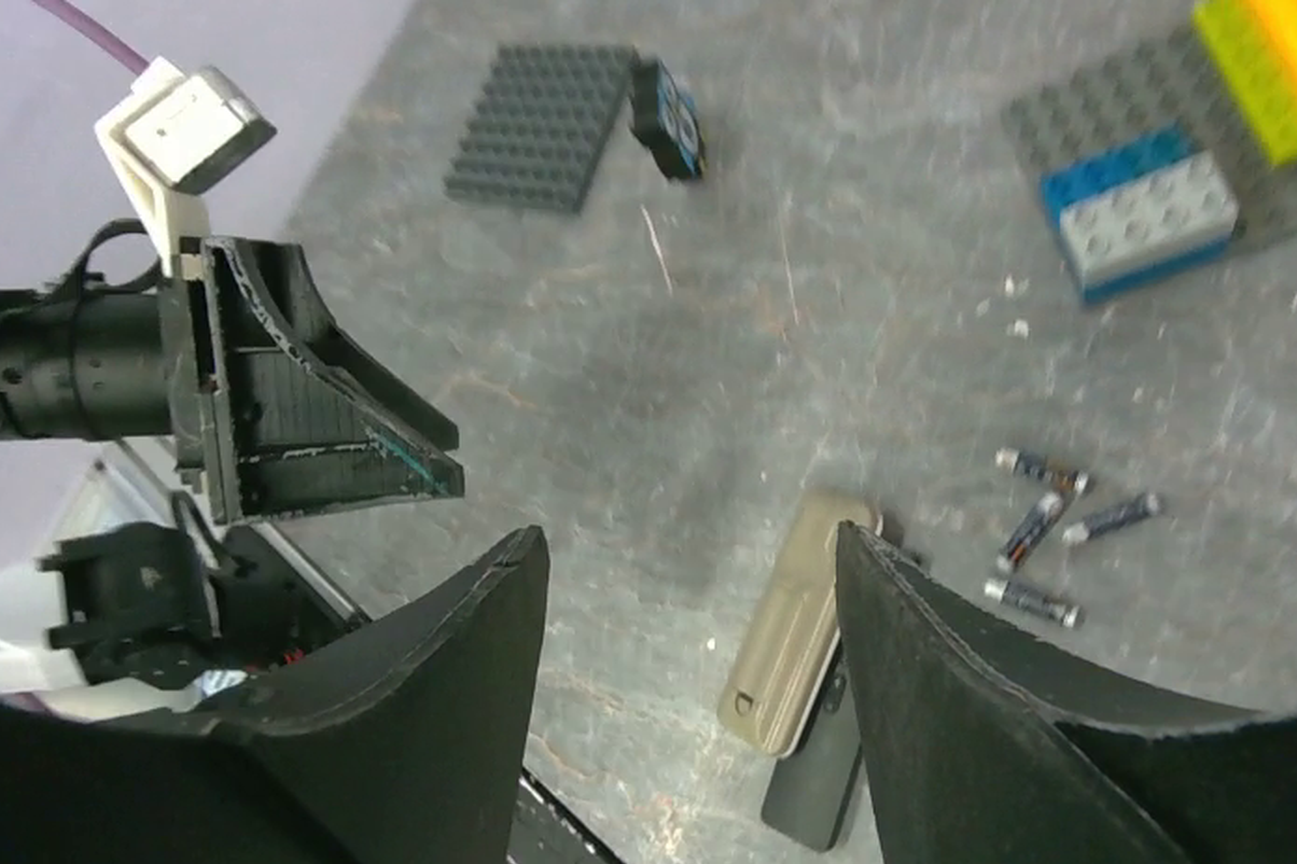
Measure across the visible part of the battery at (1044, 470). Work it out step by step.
Real span: about 4.3 cm
Opposite edges: (999, 453), (1088, 487)
Span in the image = sqrt((1088 - 999)^2 + (487 - 453)^2) = 95 px
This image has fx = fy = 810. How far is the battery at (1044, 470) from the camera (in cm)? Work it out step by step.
Distance from the camera = focal length * real span / span in the image = 810 * 4.3 / 95 = 36.7 cm
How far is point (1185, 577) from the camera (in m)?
0.358
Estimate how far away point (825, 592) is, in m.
0.396
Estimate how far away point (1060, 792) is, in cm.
5.8
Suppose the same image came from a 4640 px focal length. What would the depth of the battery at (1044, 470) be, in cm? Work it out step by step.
Distance from the camera = focal length * real span / span in the image = 4640 * 4.3 / 95 = 210.0 cm
